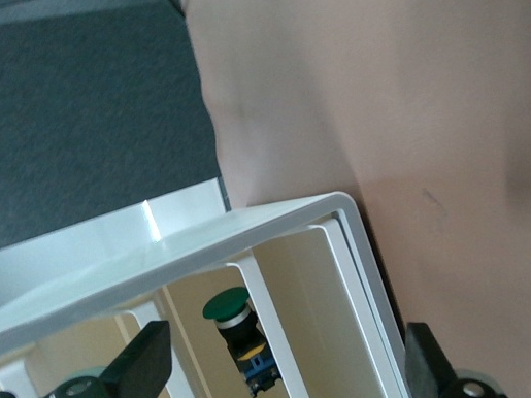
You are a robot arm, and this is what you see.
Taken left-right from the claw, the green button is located 5.6 centimetres left.
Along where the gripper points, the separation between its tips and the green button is 13.5 centimetres.
